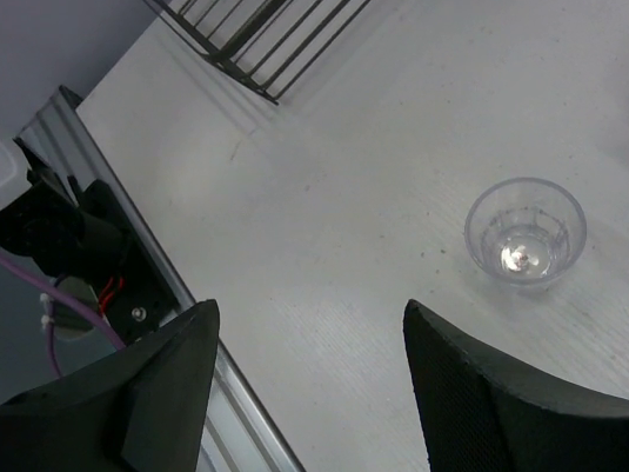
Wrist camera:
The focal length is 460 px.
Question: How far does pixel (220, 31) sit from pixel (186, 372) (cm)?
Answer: 50.3 cm

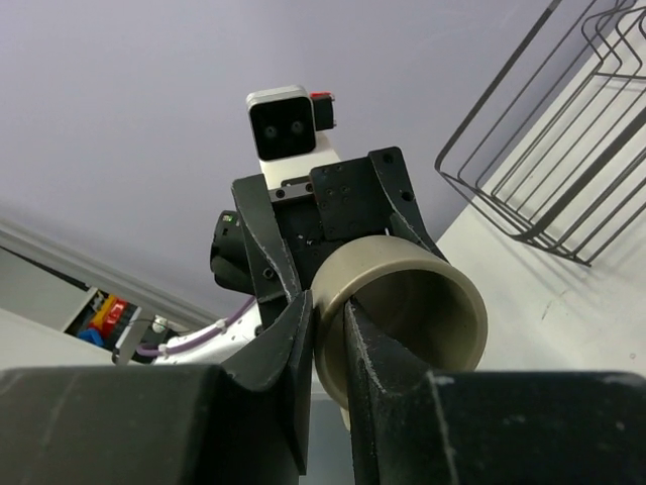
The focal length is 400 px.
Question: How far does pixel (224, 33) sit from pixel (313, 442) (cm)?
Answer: 65.2 cm

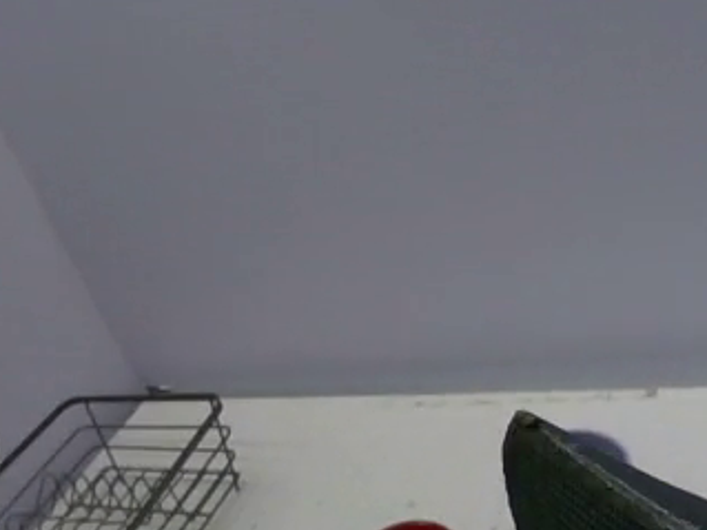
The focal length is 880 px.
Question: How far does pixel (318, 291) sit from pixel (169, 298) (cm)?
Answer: 21.3 cm

